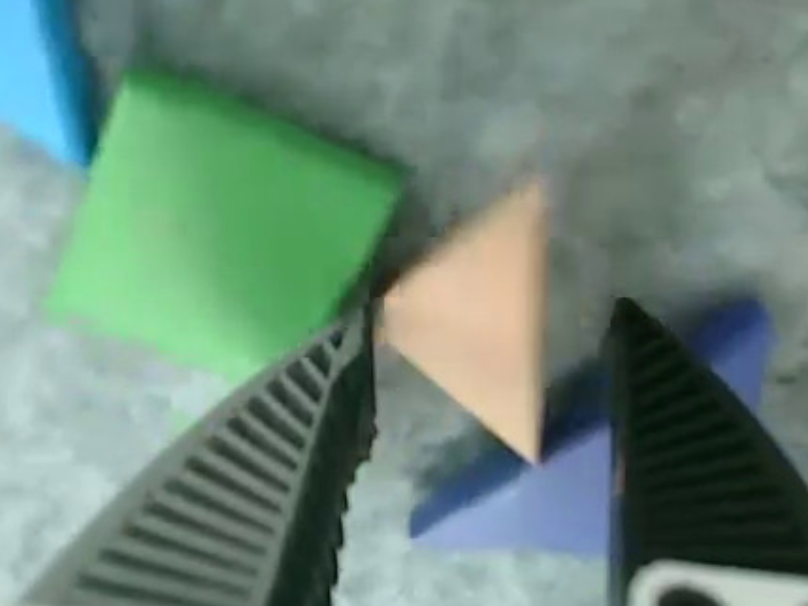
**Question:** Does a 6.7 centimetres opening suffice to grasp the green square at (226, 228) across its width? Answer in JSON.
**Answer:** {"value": true}

